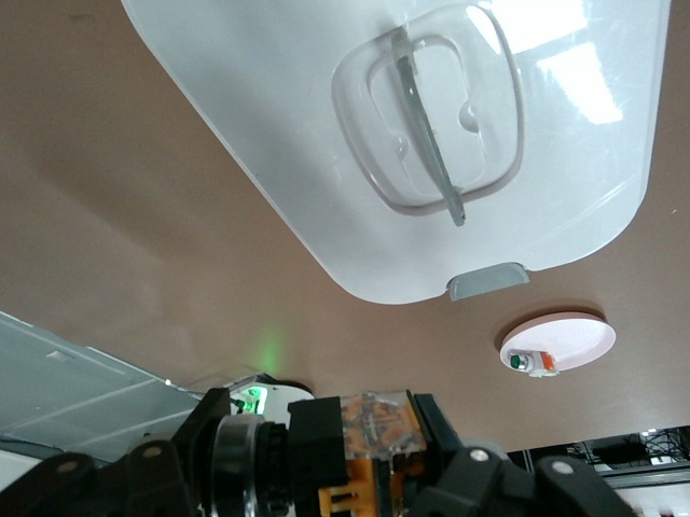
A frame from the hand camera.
Operator: Distance of the spot at (373,291) from the lens? Give it in metres.
Robot: Approximately 0.361 m.
Operator: Give the depth of the spot at (495,428) relative to the camera. Give it in metres.
Robot: Close to 1.074 m.
Operator: Compared with the spot at (187,61), is the spot at (663,415) closer to the camera? (Y/N)
Robot: N
Operator: Estimate how far from the lens the spot at (495,306) is. Give it in metres.
Robot: Around 0.651 m.
Operator: camera to the spot at (460,294) distance pls
Give it in metres.
Robot: 0.361 m from the camera.
